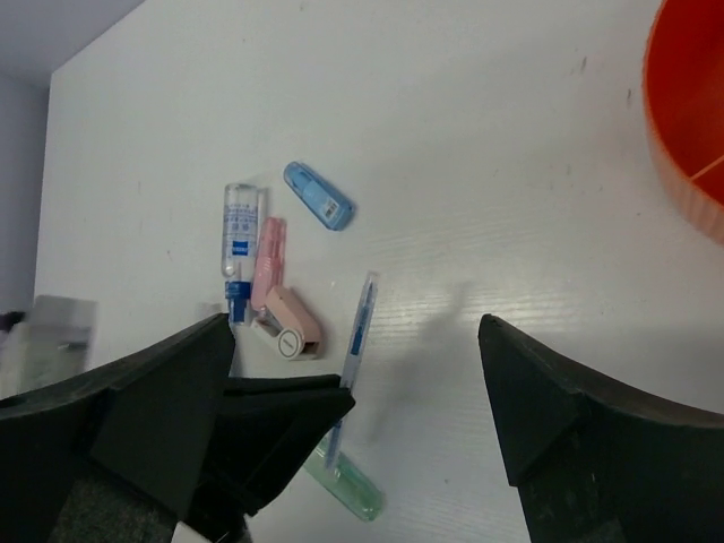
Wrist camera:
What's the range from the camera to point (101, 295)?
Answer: 576 millimetres
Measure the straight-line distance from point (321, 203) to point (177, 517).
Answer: 281 millimetres
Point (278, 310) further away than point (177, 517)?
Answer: yes
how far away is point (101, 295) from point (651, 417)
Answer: 646 millimetres
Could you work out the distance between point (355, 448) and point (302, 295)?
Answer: 131 millimetres
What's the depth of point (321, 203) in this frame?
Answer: 365 millimetres
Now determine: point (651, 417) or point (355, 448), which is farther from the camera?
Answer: point (355, 448)
